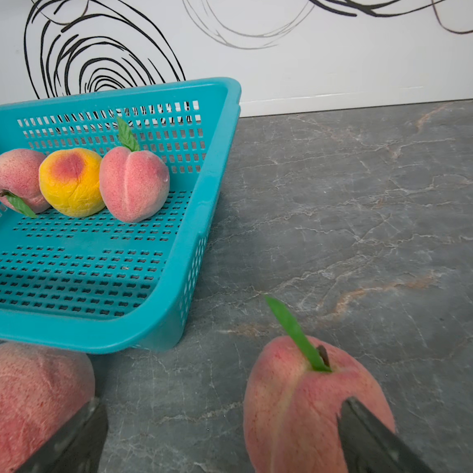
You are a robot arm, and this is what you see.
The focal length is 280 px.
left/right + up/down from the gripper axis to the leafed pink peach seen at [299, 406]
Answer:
right 33 millimeters, down 35 millimeters
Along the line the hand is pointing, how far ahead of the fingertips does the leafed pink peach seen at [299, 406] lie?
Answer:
14 millimeters
